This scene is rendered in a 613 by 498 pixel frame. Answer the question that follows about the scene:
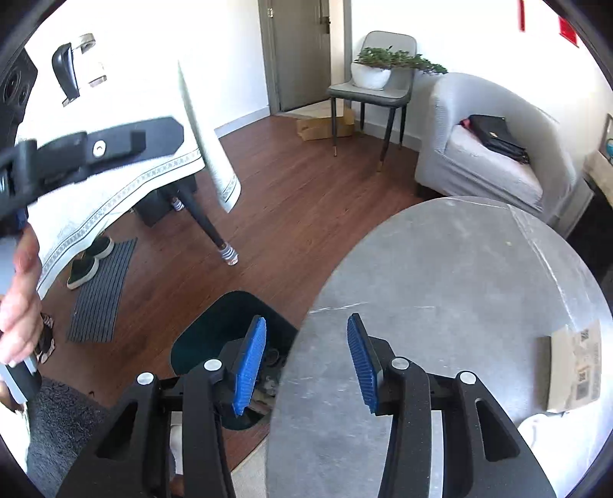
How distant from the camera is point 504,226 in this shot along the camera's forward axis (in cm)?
20.5

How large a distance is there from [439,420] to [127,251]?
4.237 ft

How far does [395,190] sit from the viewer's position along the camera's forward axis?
3.588 feet

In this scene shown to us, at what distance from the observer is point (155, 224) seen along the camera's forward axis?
104.0 cm

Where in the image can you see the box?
[575,368]

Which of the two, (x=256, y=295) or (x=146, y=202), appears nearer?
(x=256, y=295)

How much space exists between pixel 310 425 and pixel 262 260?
0.765 metres

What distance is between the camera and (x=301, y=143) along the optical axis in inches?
58.12

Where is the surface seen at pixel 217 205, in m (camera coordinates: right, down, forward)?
(-0.435, -0.259, 1.084)

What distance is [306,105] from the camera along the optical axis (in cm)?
215.1

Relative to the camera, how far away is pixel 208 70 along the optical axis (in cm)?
126.0

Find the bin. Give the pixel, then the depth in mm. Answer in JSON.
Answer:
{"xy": [215, 333], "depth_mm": 469}

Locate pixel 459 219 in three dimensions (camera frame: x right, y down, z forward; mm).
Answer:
(164, -42, 212)

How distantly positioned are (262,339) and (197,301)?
0.751 metres

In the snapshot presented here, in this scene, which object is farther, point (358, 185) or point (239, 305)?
point (358, 185)

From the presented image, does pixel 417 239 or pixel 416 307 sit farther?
pixel 417 239

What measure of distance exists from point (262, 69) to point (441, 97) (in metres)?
1.728

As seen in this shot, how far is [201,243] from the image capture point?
93.0 cm

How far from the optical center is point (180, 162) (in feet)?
1.376
